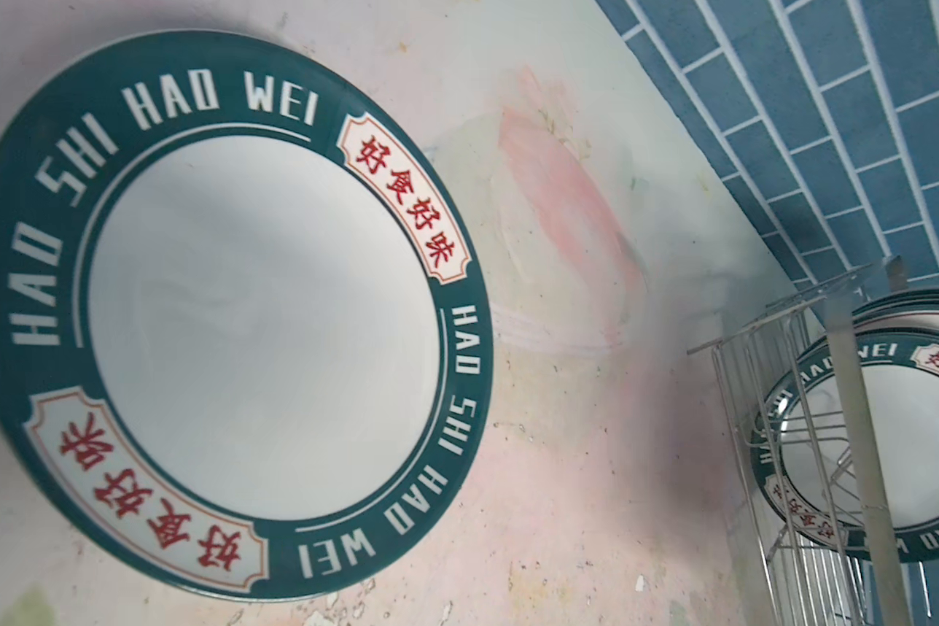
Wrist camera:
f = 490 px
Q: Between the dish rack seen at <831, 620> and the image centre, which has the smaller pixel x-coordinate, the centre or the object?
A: the centre
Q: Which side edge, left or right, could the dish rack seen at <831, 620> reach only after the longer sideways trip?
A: left
